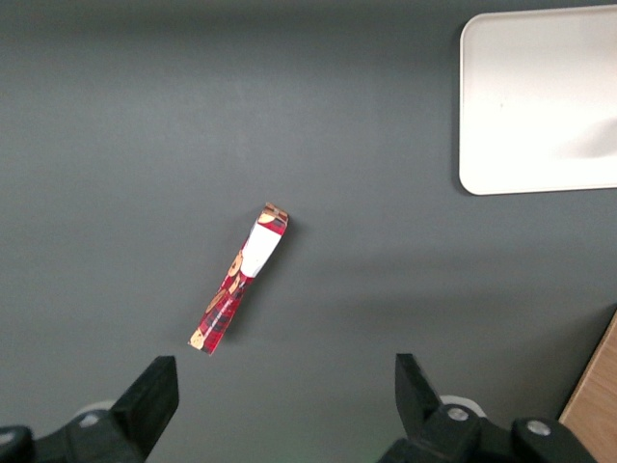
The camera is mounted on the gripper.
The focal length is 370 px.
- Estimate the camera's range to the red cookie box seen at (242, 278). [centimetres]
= 53.0
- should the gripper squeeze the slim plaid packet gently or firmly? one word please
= gently
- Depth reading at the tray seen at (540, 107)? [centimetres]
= 57.5
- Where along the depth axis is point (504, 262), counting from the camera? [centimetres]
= 61.9
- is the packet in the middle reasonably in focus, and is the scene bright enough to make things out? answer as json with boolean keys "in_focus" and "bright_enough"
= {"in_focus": true, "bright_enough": true}
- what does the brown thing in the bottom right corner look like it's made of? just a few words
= wood, or something wood-look
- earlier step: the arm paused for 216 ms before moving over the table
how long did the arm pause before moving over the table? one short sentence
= it paused for 216 ms.
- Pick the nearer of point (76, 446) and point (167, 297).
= point (76, 446)
